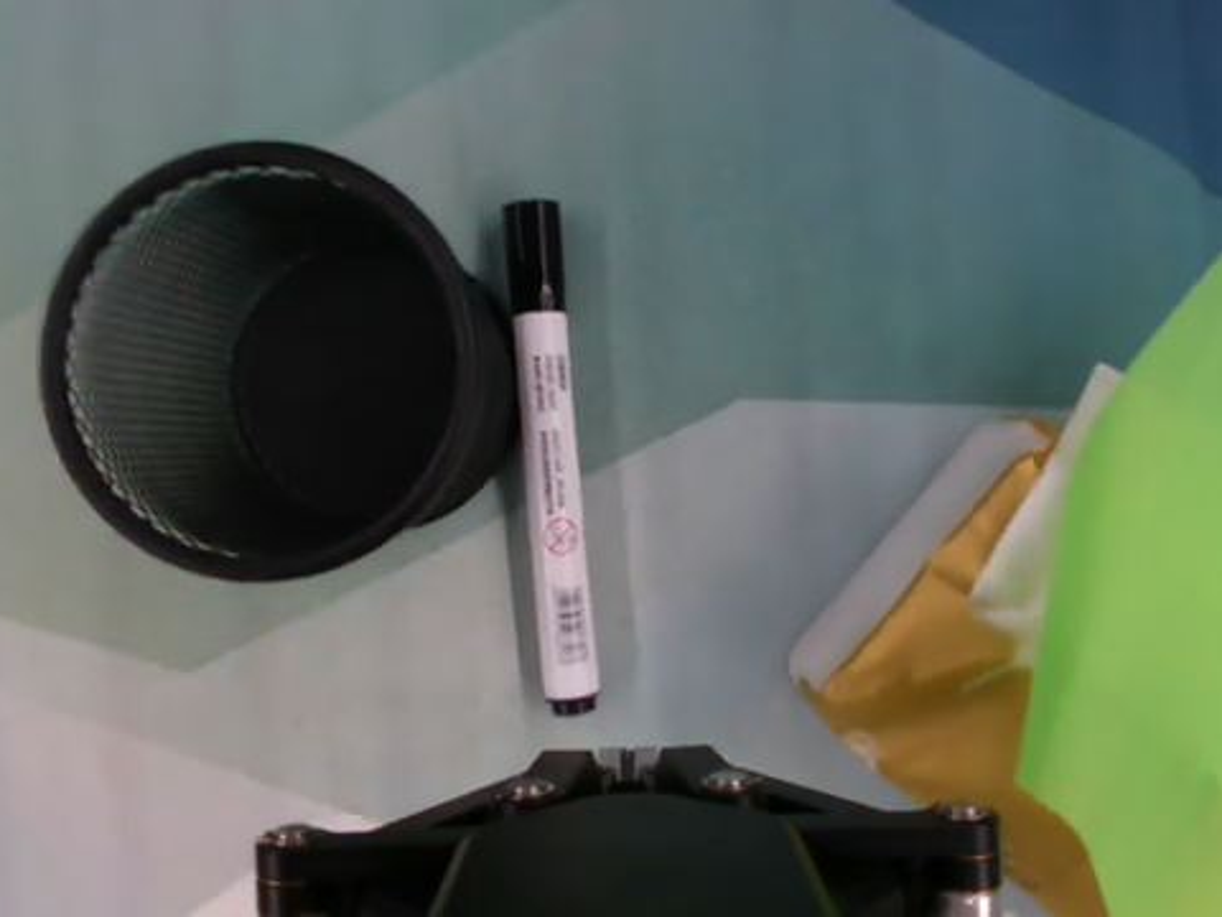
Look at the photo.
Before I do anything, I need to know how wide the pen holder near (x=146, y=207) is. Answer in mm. Around 90 millimeters, I'd say.
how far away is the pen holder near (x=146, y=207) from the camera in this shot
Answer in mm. The depth is 237 millimeters.
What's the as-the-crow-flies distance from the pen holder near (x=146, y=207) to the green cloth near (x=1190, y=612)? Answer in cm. About 24.3 centimeters.
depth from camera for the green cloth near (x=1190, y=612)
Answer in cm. That's 26.2 centimeters.
